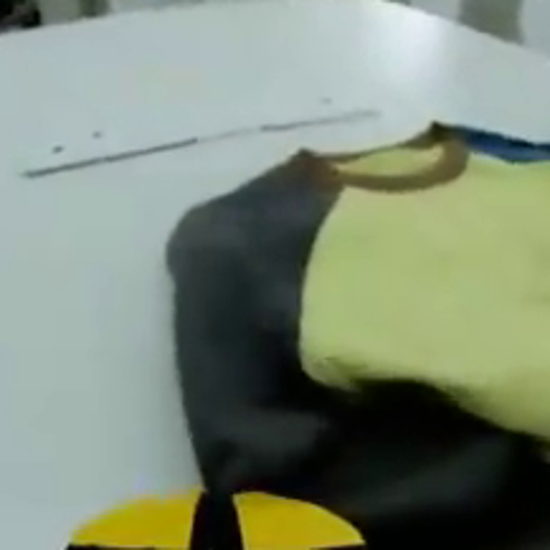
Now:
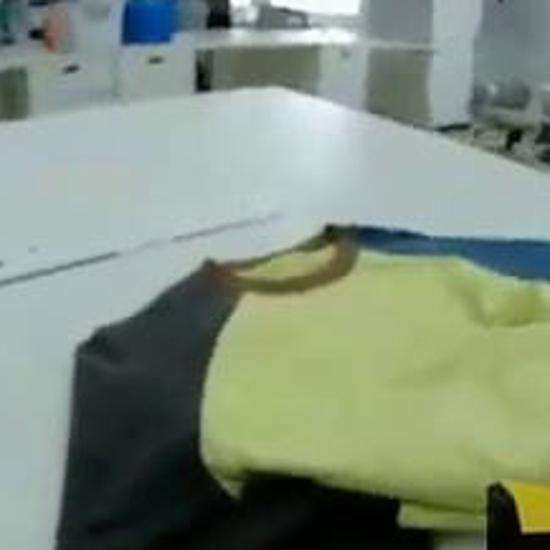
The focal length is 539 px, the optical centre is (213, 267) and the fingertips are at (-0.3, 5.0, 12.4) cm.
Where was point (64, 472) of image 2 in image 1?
[165, 369]
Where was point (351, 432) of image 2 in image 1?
[475, 349]
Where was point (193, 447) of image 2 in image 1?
[293, 345]
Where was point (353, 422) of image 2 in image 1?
[474, 333]
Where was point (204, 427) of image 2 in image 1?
[304, 324]
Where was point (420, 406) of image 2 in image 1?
out of view
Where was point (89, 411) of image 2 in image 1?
[182, 304]
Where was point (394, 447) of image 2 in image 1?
[526, 367]
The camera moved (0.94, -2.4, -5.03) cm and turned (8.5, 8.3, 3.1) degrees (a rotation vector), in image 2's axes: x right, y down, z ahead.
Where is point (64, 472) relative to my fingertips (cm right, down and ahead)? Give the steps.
Match in image 1: (165, 369)
Lens distortion: too large to triangulate
Depth by eye ≈ 24.3 cm
Right of the camera ≈ -7.3 cm
Down from the camera ≈ 10.0 cm
From the fingertips = (right, down, depth) - fingertips = (-7.3, 10.0, 24.3) - (-0.3, 5.0, 12.4) = (-7.0, 5.0, 11.9) cm
Between the fingers? no
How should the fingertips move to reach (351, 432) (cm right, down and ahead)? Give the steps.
Match in image 1: (475, 349)
Lens distortion: too large to triangulate
Depth by eye ≈ 25.4 cm
Right of the camera ≈ 6.9 cm
Down from the camera ≈ 8.2 cm
From the fingertips = (right, down, depth) - fingertips = (6.9, 8.2, 25.4) - (-0.3, 5.0, 12.4) = (7.2, 3.2, 13.0) cm
Between the fingers? no
